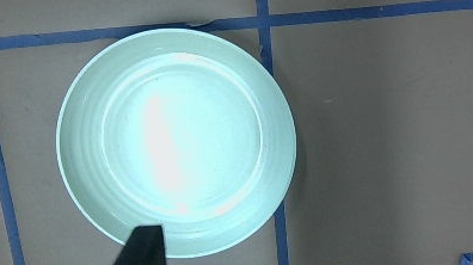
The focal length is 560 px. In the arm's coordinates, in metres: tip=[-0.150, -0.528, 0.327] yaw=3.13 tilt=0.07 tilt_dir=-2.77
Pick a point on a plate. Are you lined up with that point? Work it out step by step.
Plate: pixel (177, 129)
Spot straight below the gripper: (287, 80)
Error right in the image ≈ -0.097 m
Error up in the image ≈ -0.040 m
Image right, in the arm's axes = (cos(yaw), sin(yaw)) = (cos(3.13), sin(3.13)) = (-1.000, 0.012)
Image up, in the arm's axes = (-sin(yaw), cos(yaw)) = (-0.012, -1.000)
Move = error right * image right + error up * image up = -0.097 * (-1.000, 0.012) + (-0.040) * (-0.012, -1.000) = (0.097, 0.039) m
Target = tip + move = (-0.150, -0.528) + (0.097, 0.039) = (-0.053, -0.489) m
Distance to move = sqrt(0.097^2 + 0.039^2) = 0.105 m
Lined up (within 0.02 m)? 0.105 >= 0.02, so no
